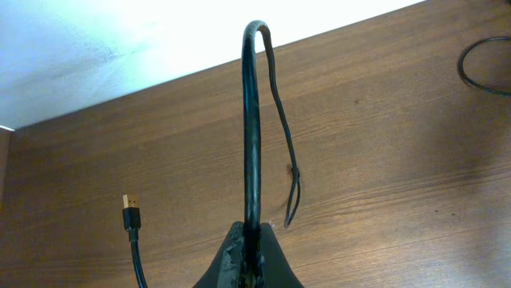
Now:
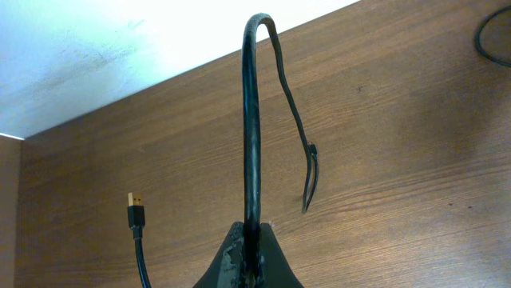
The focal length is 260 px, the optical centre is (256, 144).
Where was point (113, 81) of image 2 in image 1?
[119, 76]
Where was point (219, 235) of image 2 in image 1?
[217, 234]
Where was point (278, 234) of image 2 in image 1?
[276, 234]
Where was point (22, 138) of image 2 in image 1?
[12, 128]
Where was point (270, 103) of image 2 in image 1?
[271, 109]
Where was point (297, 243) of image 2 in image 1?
[294, 243]
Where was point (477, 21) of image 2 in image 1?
[461, 49]
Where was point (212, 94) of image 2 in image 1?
[216, 97]
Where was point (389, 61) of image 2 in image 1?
[384, 78]
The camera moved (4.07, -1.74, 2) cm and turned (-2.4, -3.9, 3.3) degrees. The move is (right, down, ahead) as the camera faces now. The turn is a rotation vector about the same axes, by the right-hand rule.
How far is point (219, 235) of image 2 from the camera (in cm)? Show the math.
Same point in image 1: (217, 234)
Lens distortion: small
Corrected for the turn = (217, 234) rotated by (2.4, 3.9, -3.3) degrees = (240, 223)
Shift in x = 240 - 219 = 21 px
Pixels from centre = 240 - 256 = -16 px
Depth = (focal length · move right - pixels from centre · move ahead) / shift = (260 · 4.07 - (-16) · 2) / 21 = (1058.2 - (-32)) / 21 = 1090.2 / 21 = 51.9 cm
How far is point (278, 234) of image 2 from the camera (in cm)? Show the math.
Same point in image 1: (276, 234)
Lens distortion: small
Corrected for the turn = (276, 234) rotated by (2.4, 3.9, -3.3) degrees = (298, 221)
Shift in x = 298 - 278 = 20 px
Pixels from centre = 298 - 256 = 42 px
Depth = (focal length · move right - pixels from centre · move ahead) / shift = (260 · 4.07 - 42 · 2) / 20 = (1058.2 - 84) / 20 = 974.2 / 20 = 48.7 cm
